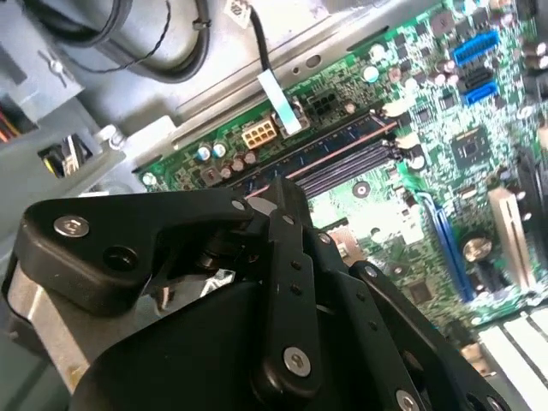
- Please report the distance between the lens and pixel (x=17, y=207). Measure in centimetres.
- ~13.4 cm
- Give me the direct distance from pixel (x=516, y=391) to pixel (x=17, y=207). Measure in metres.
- ~0.318 m
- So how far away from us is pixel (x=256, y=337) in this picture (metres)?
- ~0.069 m
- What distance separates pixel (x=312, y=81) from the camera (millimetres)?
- ~194 mm
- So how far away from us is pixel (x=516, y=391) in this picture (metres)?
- ~0.234 m
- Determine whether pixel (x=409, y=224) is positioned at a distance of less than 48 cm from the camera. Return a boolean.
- True
